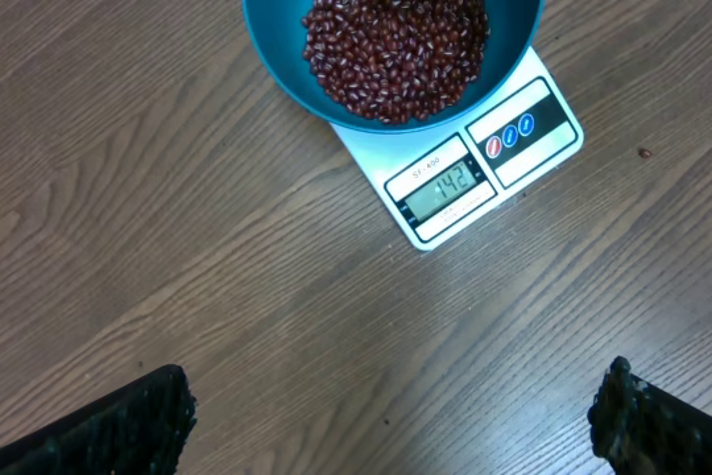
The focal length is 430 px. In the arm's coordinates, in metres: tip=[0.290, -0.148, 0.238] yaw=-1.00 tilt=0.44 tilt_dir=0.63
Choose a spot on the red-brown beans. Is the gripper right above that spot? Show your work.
Red-brown beans: pixel (393, 54)
Spot straight below the gripper: (408, 277)
Gap right in the image ~ -0.011 m
Gap up in the image ~ 0.152 m
Image right, in the arm's axes = (cos(yaw), sin(yaw)) = (cos(-1.00), sin(-1.00)) = (0.540, -0.841)
Image up, in the arm's axes = (-sin(yaw), cos(yaw)) = (0.841, 0.540)
Move = gap right * image right + gap up * image up = -0.011 * (0.540, -0.841) + 0.152 * (0.841, 0.540) = (0.122, 0.091) m
Goal = tip + move = (0.290, -0.148) + (0.122, 0.091) = (0.412, -0.057) m
Distance to move = sqrt(0.122**2 + 0.091**2) = 0.152 m
Lined up (within 0.02 m)? 0.152 >= 0.02, so no
